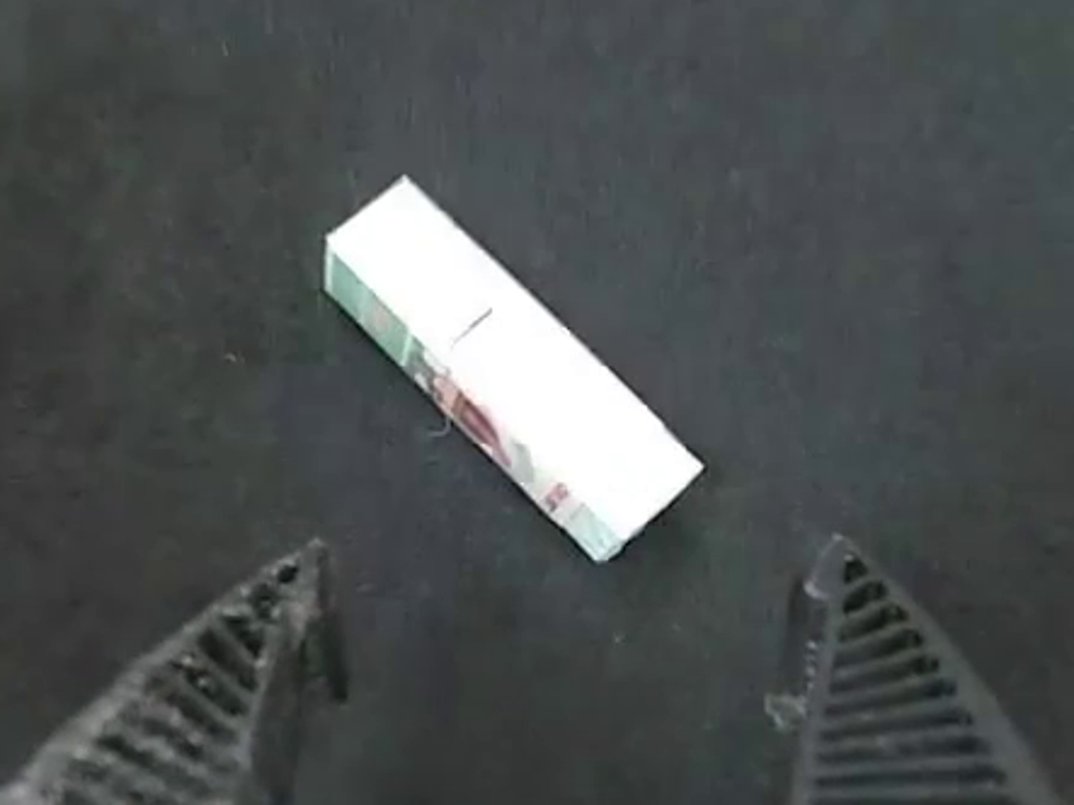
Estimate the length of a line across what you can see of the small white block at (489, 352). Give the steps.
True size: about 6.9 cm
Opposite edges: (354, 217), (654, 517)
Size in pixels = sqrt((654 - 354)^2 + (517 - 217)^2) = 424 px
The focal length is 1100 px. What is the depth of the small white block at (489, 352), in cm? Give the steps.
Distance from the camera = focal length * true size / size in pixels = 1100 * 6.9 / 424 = 17.9 cm
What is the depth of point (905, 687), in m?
0.102
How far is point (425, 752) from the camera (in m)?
0.173
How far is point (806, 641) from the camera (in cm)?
11.4
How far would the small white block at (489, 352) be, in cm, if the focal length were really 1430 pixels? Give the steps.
Distance from the camera = focal length * true size / size in pixels = 1430 * 6.9 / 424 = 23.3 cm
